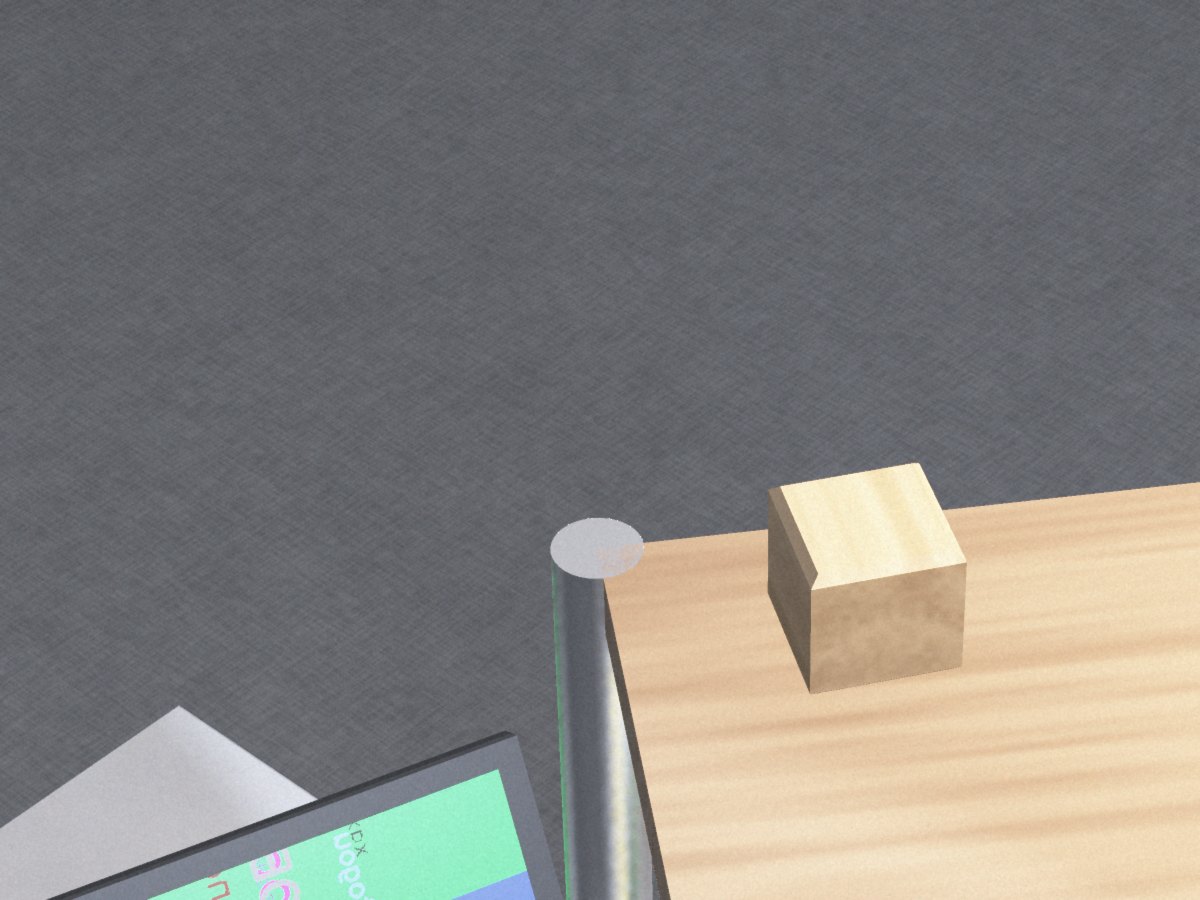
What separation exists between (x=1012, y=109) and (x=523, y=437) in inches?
21.40

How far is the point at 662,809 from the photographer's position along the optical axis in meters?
0.535

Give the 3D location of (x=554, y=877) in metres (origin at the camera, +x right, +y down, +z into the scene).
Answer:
(-0.014, 0.134, 1.182)

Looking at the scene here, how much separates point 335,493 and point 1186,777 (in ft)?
6.795

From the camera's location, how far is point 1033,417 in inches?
103.77

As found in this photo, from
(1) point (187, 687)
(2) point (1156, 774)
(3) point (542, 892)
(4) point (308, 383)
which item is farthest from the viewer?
(4) point (308, 383)

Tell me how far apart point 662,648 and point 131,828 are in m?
0.880

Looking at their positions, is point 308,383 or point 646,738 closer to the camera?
point 646,738

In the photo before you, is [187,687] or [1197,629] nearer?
[1197,629]

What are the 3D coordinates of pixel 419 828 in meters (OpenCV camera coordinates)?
(-0.056, 0.117, 1.163)

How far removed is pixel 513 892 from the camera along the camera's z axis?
3.859 ft

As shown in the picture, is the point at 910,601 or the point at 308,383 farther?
the point at 308,383

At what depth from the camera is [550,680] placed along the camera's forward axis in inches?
96.00

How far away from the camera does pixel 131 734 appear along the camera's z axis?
240.9 cm

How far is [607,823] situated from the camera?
1.992 ft

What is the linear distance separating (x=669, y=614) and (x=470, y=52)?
2475 millimetres

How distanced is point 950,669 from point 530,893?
63.5 centimetres

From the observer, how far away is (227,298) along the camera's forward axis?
276.9 cm

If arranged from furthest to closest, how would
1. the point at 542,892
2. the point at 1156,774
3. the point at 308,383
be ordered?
the point at 308,383
the point at 542,892
the point at 1156,774

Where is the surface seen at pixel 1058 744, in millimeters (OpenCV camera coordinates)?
(66, 42, 543)

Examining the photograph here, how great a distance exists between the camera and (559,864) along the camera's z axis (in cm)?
230.9

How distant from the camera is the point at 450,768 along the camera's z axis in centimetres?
116.6

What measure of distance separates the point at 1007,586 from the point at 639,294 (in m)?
2.193
